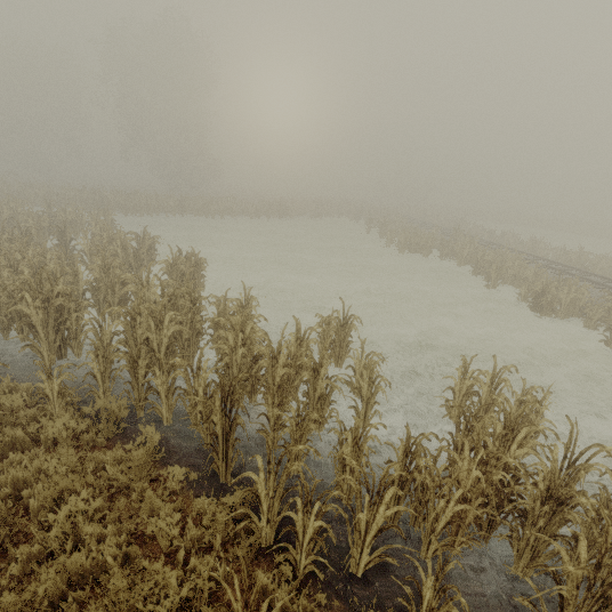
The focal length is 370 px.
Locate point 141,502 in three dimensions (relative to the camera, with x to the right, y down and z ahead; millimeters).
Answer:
(-2258, 2707, 4956)

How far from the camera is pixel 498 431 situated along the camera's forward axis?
482cm

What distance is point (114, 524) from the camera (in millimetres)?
4500

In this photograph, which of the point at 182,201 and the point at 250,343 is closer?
the point at 250,343

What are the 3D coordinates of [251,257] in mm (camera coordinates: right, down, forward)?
(-3047, -2719, 20889)

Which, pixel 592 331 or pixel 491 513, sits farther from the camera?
pixel 592 331

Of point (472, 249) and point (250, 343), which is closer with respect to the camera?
point (250, 343)

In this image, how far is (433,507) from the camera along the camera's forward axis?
432cm

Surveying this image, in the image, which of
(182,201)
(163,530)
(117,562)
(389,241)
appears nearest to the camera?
(117,562)

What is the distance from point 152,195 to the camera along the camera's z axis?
108 ft

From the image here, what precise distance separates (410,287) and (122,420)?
14626 millimetres

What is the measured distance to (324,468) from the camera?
5.88 metres

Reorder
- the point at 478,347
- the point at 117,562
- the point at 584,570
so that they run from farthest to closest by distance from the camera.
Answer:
the point at 478,347 → the point at 117,562 → the point at 584,570

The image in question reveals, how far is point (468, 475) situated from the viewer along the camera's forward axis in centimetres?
446

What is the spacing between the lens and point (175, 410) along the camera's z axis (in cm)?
699

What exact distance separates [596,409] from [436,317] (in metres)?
6.17

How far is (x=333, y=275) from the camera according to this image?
1883 cm

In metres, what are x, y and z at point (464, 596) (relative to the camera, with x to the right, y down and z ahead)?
(1.85, 3.40, 4.11)
